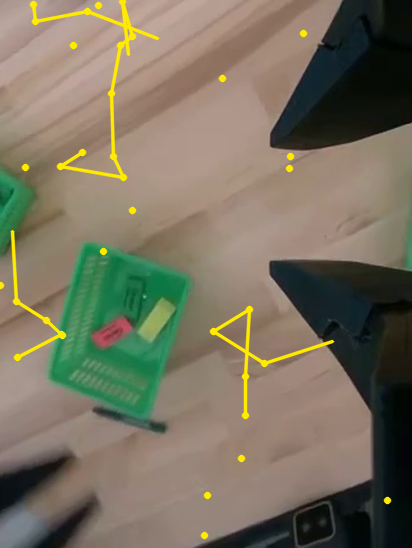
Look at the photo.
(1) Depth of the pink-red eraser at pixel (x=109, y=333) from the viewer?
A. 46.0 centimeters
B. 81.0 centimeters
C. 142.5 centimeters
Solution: A
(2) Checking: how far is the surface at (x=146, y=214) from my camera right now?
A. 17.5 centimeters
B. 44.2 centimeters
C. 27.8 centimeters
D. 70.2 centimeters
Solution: B
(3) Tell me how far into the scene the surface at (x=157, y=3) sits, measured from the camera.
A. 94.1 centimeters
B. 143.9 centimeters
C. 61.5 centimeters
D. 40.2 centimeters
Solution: D
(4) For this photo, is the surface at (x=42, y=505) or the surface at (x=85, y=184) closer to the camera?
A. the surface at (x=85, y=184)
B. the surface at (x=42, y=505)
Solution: A
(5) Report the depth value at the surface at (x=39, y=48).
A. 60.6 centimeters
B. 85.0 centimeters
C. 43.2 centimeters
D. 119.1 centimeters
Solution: C
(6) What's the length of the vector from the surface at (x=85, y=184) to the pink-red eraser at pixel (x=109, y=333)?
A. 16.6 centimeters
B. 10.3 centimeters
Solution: A
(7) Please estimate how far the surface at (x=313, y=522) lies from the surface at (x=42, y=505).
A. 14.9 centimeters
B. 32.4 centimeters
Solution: B
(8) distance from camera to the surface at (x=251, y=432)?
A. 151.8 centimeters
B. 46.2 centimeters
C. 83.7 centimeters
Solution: B
